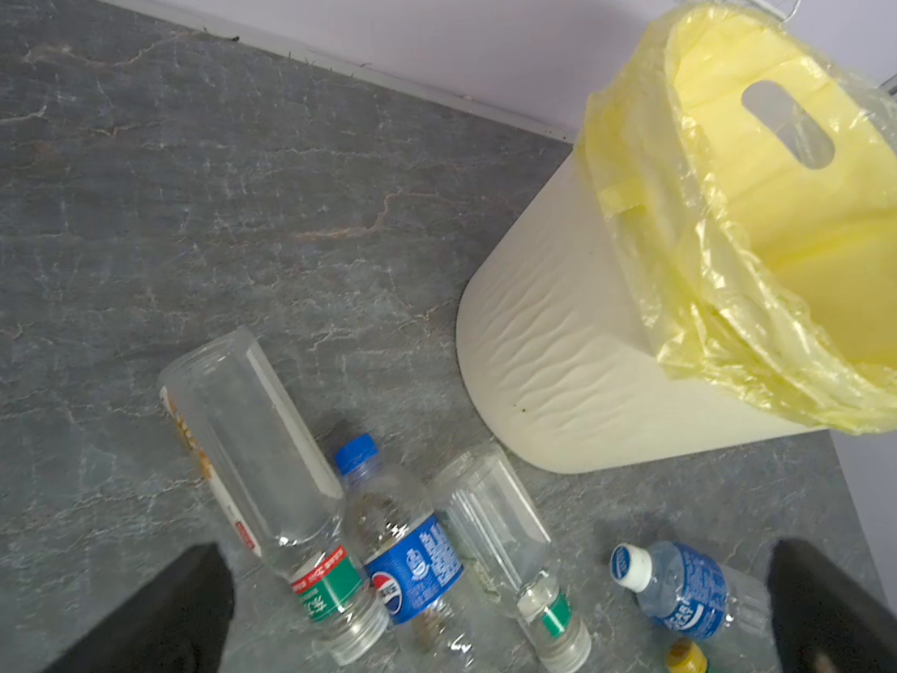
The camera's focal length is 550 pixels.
What do the fingertips have to move, sideways, up/down and forward/back, to reach the blue-labelled bottle located at (697, 596)?

17.4 cm right, 33.7 cm down, 22.4 cm forward

Tell me which way, left or right, the TCP should go for the white cap located at (632, 559).

right

What advance is still needed to bring the fingertips level with the white cap located at (632, 559)?

24.1 cm

